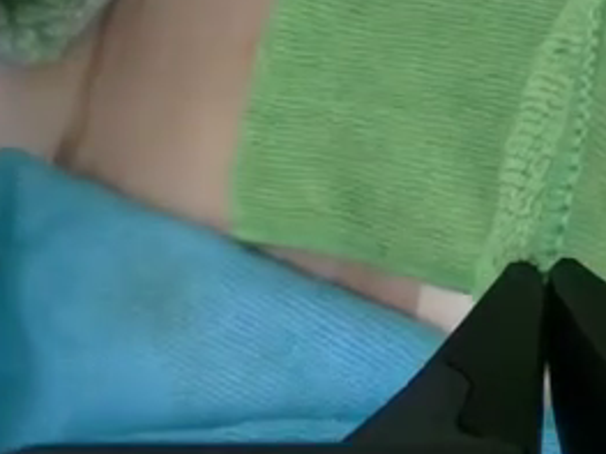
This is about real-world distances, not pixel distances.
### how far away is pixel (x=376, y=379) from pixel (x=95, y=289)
approximately 8.8 cm

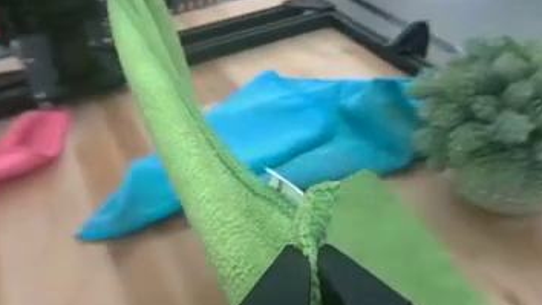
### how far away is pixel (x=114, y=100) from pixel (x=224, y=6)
approximately 30.7 cm

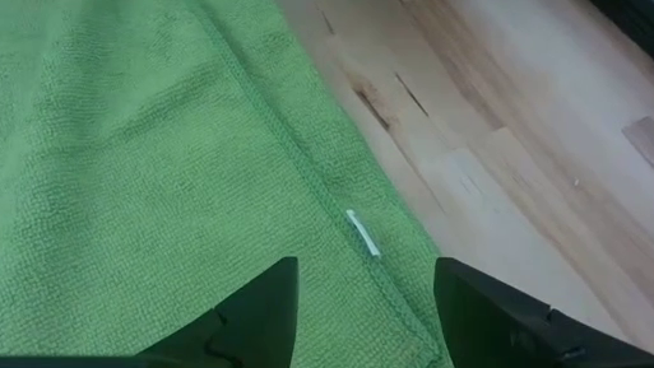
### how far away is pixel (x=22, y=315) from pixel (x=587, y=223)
approximately 22.0 cm

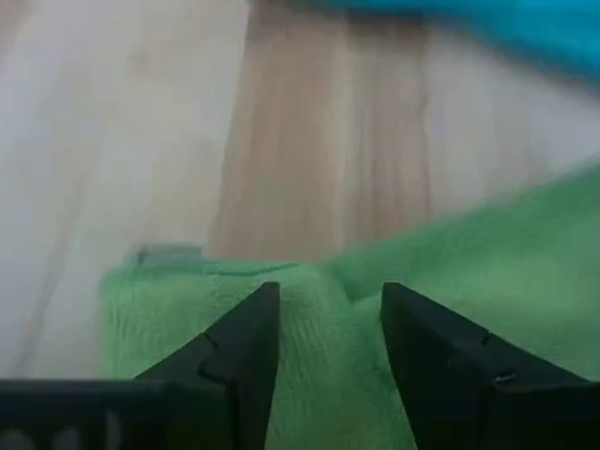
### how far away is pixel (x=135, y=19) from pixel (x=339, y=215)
approximately 11.1 cm

